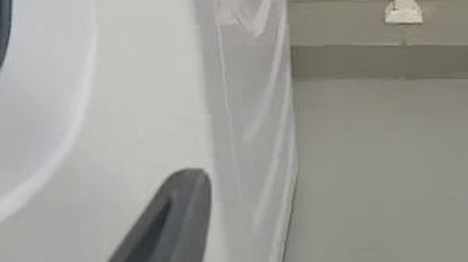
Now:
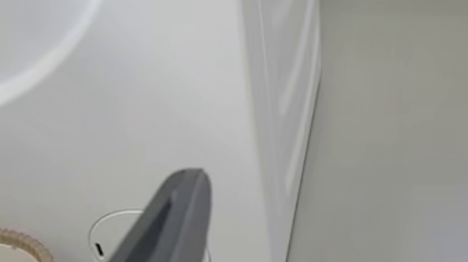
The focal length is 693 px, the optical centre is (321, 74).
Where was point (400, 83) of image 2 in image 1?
[374, 189]
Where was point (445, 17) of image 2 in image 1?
[416, 120]
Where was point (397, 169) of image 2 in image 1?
out of view
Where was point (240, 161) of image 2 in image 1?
out of view
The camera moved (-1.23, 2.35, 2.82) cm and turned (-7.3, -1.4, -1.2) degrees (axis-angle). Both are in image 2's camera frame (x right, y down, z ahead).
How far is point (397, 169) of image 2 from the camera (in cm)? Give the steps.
In image 1: out of view, so can't triangulate
Depth: about 77.2 cm
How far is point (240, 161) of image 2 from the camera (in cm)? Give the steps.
In image 1: out of view, so can't triangulate
Depth: about 51.2 cm
